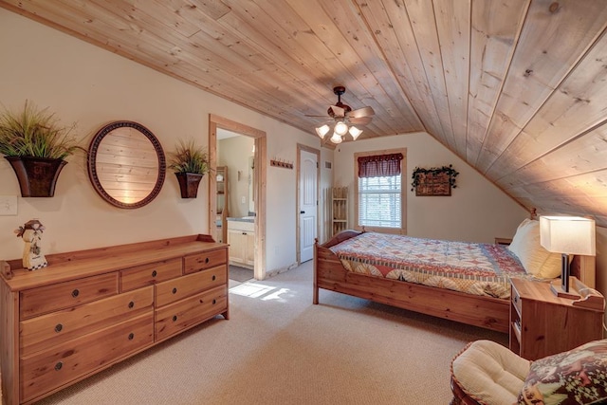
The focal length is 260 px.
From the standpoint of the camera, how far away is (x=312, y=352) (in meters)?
2.24

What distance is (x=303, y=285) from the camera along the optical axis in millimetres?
3844

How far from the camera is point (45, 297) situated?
1605 mm

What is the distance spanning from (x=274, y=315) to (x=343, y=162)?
12.7ft

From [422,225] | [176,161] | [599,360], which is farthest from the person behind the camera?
[422,225]

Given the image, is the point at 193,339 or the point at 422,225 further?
the point at 422,225

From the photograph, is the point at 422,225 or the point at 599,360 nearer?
the point at 599,360

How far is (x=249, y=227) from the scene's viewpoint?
461cm

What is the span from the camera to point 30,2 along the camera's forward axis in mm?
1719

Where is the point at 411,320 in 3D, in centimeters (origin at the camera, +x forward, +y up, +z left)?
(282, -129, -118)

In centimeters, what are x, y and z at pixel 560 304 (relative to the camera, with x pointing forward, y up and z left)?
(159, -63, -159)

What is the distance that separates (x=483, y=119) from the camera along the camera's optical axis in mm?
1985

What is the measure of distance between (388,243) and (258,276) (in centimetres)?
208

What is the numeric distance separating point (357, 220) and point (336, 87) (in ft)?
11.1

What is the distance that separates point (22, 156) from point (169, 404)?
6.29 feet

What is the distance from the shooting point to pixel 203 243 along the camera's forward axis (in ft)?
9.46

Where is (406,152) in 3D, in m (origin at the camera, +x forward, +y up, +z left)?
(5.08, 0.99, -2.04)

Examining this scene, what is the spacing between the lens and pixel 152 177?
2.60m

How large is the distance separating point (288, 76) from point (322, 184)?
3125 millimetres

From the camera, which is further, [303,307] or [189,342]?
[303,307]

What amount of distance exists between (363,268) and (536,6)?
99.1 inches

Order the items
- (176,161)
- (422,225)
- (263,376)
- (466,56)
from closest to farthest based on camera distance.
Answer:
1. (466,56)
2. (263,376)
3. (176,161)
4. (422,225)

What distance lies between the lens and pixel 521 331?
1691mm
